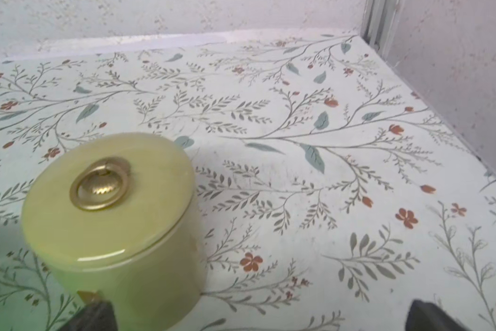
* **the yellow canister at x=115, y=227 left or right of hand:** left
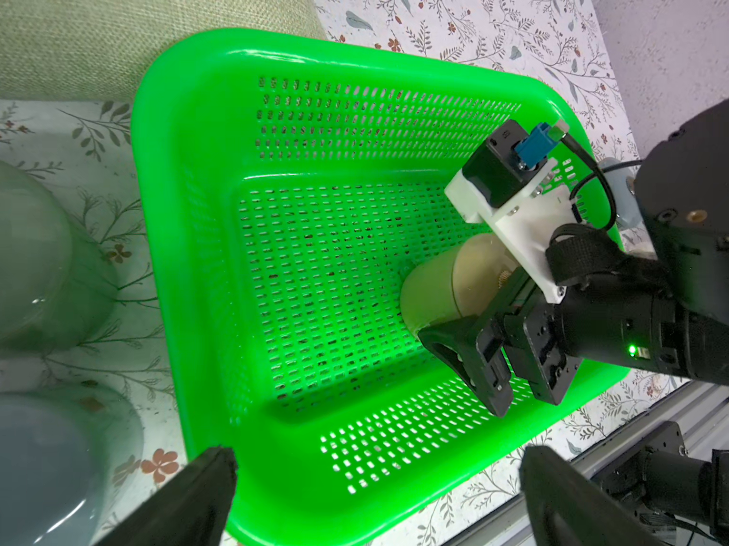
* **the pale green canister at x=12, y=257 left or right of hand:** left
